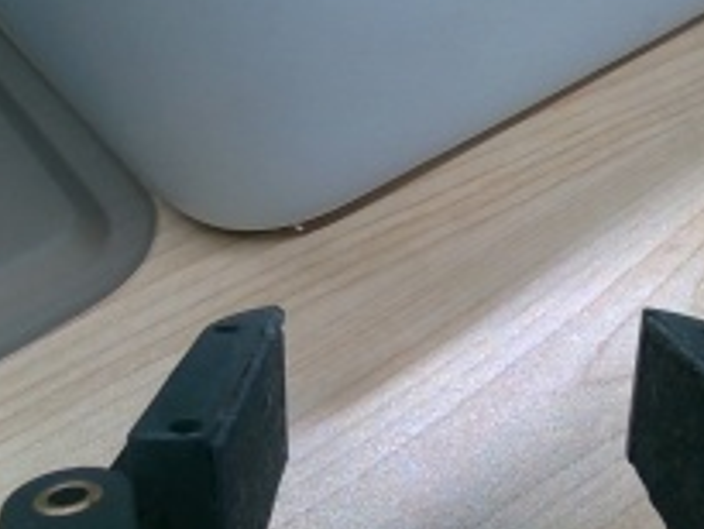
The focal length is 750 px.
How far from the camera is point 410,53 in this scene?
0.508ft

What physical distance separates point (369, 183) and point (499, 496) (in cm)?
7.8

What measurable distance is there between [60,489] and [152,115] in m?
0.098

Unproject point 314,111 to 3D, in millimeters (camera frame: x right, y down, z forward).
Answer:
(-7, -29, 148)

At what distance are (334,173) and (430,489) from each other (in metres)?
0.071

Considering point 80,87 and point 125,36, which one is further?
point 80,87

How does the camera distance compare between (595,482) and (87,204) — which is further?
(87,204)

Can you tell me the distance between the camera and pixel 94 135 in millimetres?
198

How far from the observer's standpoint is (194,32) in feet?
0.429

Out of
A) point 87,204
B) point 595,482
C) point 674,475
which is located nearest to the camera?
point 674,475

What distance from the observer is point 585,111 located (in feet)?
0.646

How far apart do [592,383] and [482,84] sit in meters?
0.075

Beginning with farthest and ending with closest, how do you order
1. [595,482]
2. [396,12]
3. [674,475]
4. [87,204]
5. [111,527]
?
[87,204]
[396,12]
[595,482]
[674,475]
[111,527]

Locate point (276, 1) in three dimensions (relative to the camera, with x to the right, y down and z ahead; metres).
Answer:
(-0.012, -0.044, 0.129)

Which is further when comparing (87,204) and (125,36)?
(87,204)

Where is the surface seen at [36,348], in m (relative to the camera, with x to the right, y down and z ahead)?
(-0.064, 0.017, 0.154)

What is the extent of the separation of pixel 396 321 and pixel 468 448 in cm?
3.2

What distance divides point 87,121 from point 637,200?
0.138 m

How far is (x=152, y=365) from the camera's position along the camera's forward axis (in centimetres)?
14.9

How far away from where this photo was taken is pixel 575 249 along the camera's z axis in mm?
164

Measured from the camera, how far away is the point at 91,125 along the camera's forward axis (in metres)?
0.196

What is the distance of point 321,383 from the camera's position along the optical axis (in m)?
0.144

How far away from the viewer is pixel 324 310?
156 mm
